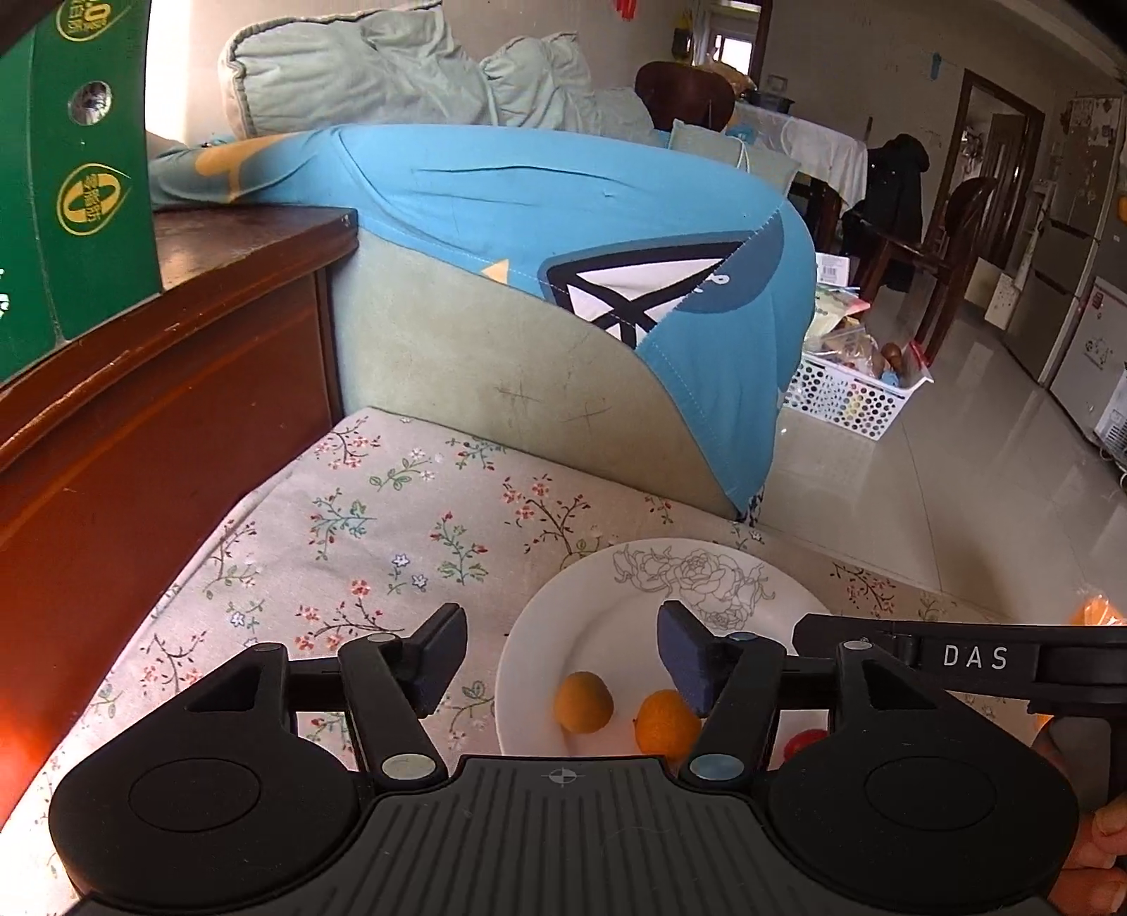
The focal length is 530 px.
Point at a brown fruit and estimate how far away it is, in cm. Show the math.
Position in the image: (584, 704)
Opposite edges: (553, 702), (613, 702)
Apparent size = 613 - 553 = 60 px
True size: about 2.7 cm
Distance = focal length * true size / apparent size = 530 * 2.7 / 60 = 23.9 cm
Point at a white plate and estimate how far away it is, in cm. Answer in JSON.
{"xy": [592, 618], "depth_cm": 27.5}
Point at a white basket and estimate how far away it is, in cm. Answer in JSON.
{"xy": [831, 392], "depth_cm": 109.3}
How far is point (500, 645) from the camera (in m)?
0.27
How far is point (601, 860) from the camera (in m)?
0.04
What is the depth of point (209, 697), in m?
0.07
